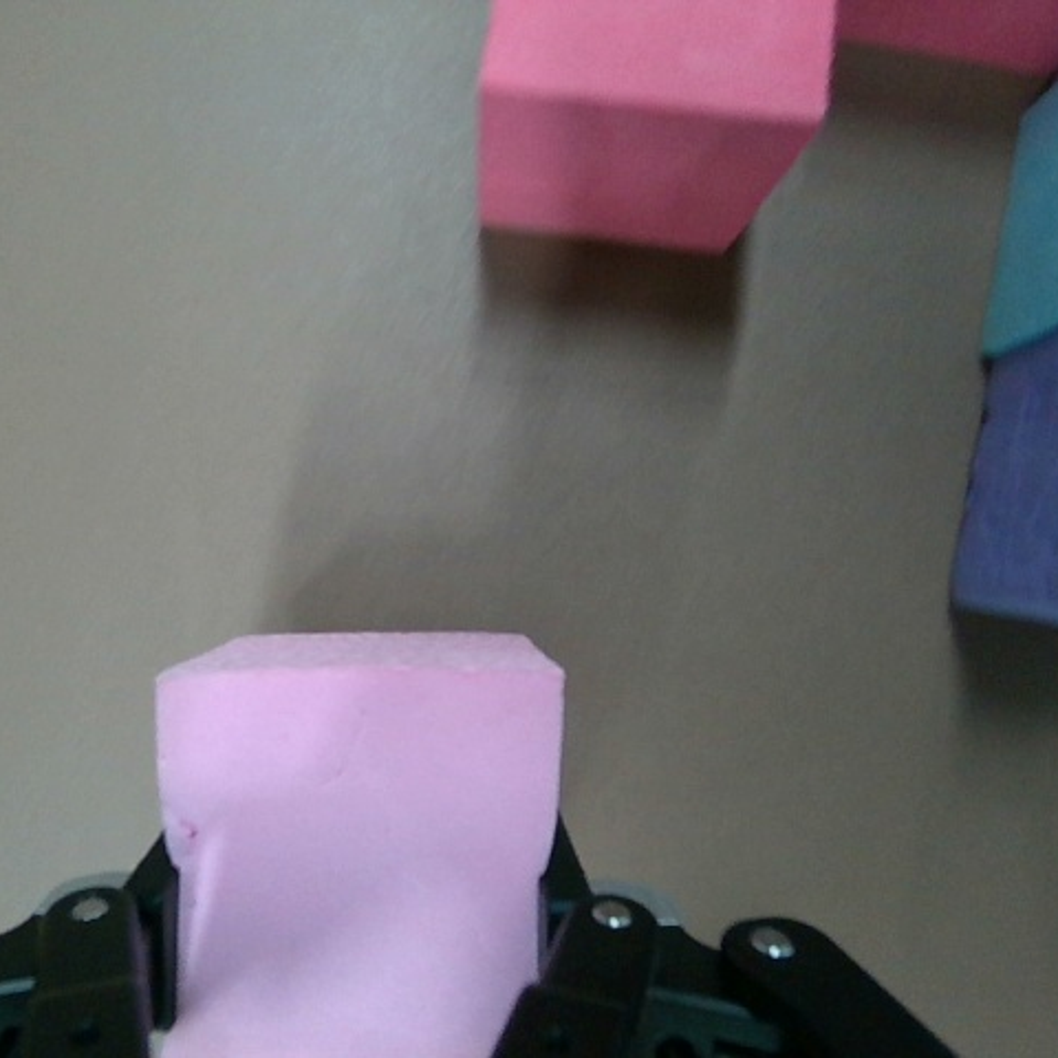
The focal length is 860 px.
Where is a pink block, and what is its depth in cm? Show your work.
Location: (358, 783)
Opposite edges: (168, 845), (549, 845)
Apparent size = 549 - 168 = 381 px
Physical size ≈ 5.5 cm
Depth = focal length * physical size / apparent size = 860 * 5.5 / 381 = 12.4 cm
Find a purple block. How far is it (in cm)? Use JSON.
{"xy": [1043, 527], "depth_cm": 16.7}
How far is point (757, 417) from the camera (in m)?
0.20
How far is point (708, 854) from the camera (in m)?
0.19
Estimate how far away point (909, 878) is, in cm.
19.2
